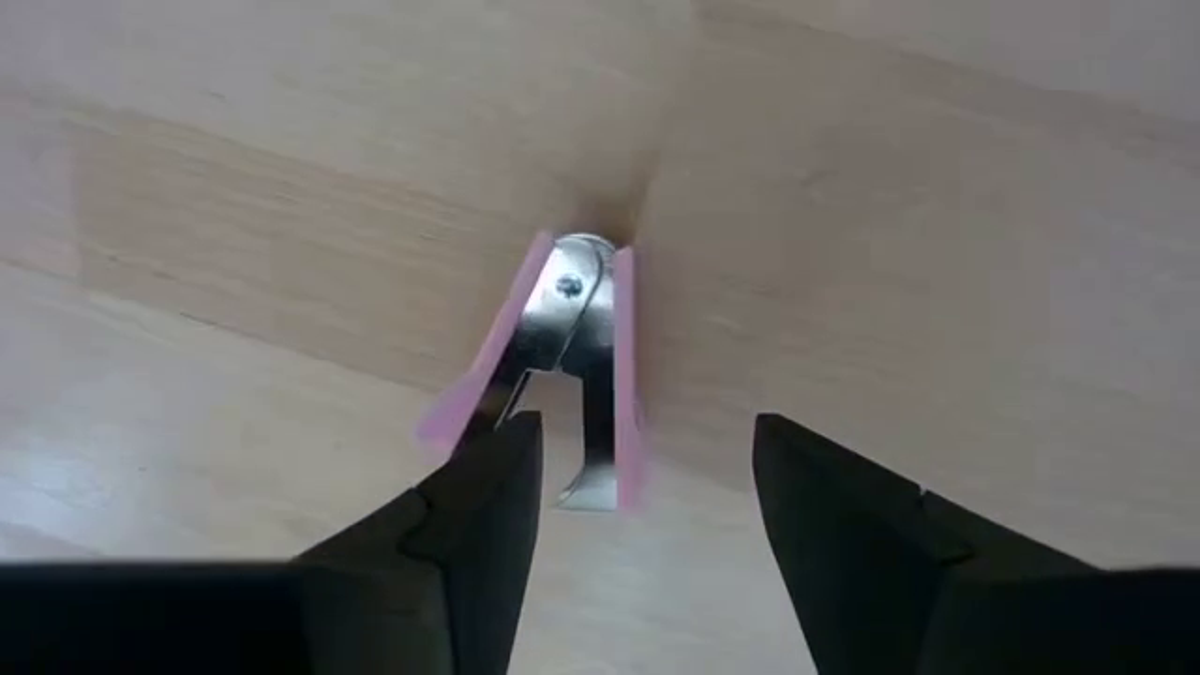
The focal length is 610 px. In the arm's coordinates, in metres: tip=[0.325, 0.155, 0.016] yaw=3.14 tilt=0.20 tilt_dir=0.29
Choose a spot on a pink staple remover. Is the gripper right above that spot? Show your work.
Pink staple remover: pixel (561, 366)
Going straight down, the gripper lands at: (671, 368)
Offset right in the image ≈ -0.021 m
Offset up in the image ≈ 0.006 m
Image right, in the arm's axes = (cos(yaw), sin(yaw)) = (cos(3.14), sin(3.14)) = (-1.000, 0.002)
Image up, in the arm's axes = (-sin(yaw), cos(yaw)) = (-0.002, -1.000)
Move = offset right · image right + offset up · image up = -0.021 · (-1.000, 0.002) + 0.006 · (-0.002, -1.000) = (0.021, -0.006) m
Goal = tip + move = (0.325, 0.155) + (0.021, -0.006) = (0.346, 0.149) m
Distance to move = √(0.021² + (-0.006)²) = 0.022 m
Lined up (within 0.02 m)? 0.022 ≥ 0.02, so no
